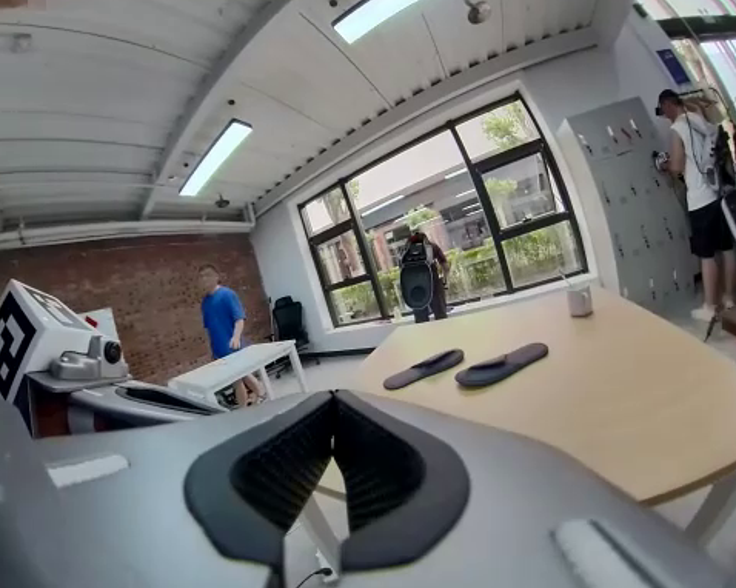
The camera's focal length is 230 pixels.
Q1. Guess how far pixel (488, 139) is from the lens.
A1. 2.23 m

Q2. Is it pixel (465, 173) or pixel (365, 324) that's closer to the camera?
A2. pixel (465, 173)

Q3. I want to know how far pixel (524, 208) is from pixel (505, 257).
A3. 0.60 m

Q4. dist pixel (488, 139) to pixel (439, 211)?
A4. 1.05 m

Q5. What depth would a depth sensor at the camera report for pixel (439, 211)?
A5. 2.75 m

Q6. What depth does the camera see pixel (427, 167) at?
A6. 2.64 m

